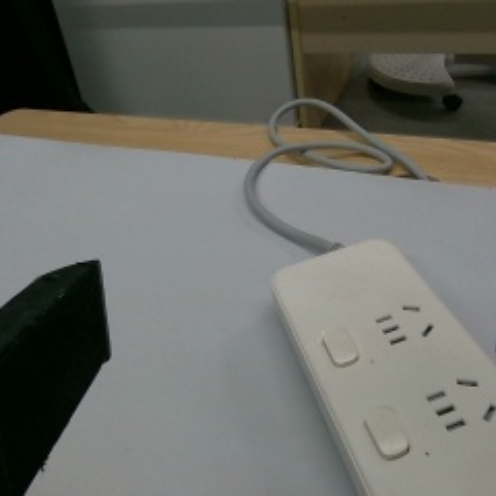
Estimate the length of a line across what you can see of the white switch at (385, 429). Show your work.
Actual size ≈ 1.8 cm
Endpoints: (375, 409), (398, 455)
Size in pixels = √((398 − 375)² + (455 − 409)²) = 51 px
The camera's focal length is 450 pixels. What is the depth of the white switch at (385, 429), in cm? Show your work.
Depth = focal length × actual size / size in pixels = 450 × 1.8 / 51 = 15.9 cm
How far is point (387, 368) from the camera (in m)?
0.186
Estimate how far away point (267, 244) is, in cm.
29.7
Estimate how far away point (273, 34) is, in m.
1.289
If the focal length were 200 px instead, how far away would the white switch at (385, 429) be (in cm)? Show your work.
Depth = focal length × actual size / size in pixels = 200 × 1.8 / 51 = 7.1 cm
